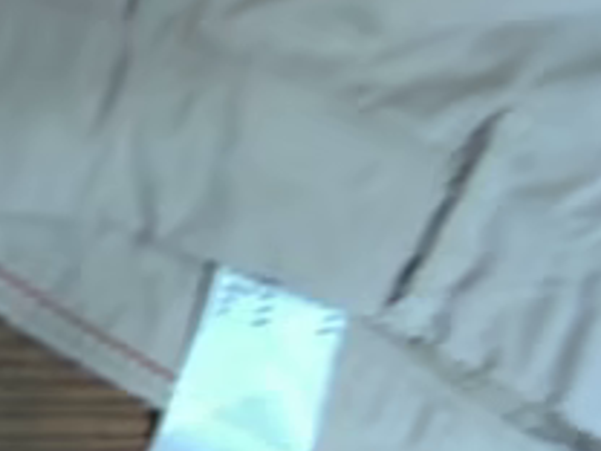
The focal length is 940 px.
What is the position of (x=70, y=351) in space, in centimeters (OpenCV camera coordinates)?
(-4.6, 2.5, 18.5)

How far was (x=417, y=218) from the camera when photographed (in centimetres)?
23.2

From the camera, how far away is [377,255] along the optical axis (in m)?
0.227

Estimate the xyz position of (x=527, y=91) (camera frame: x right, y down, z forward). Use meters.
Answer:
(0.054, -0.033, 0.248)

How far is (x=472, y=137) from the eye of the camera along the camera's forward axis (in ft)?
0.786

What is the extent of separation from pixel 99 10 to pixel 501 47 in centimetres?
10.6

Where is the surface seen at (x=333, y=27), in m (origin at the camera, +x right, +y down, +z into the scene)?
(0.007, -0.044, 0.213)

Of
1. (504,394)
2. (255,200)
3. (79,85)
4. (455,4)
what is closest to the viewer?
(79,85)

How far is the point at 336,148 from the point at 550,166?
0.066m

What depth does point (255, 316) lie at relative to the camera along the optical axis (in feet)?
0.688

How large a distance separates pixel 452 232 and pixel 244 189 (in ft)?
0.196

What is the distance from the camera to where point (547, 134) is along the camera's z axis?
25.3cm

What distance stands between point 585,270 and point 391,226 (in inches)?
2.57

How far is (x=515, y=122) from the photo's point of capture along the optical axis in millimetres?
247

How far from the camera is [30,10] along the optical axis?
17.2 centimetres

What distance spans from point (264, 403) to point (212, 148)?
0.058 m

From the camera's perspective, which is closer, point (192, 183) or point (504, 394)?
point (192, 183)

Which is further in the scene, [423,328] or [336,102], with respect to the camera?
[423,328]

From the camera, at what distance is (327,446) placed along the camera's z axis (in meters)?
0.224

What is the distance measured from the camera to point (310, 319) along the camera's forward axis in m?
0.218

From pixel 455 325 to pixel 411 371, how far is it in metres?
0.017

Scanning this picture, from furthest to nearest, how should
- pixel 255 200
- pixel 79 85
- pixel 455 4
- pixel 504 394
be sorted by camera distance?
1. pixel 504 394
2. pixel 455 4
3. pixel 255 200
4. pixel 79 85
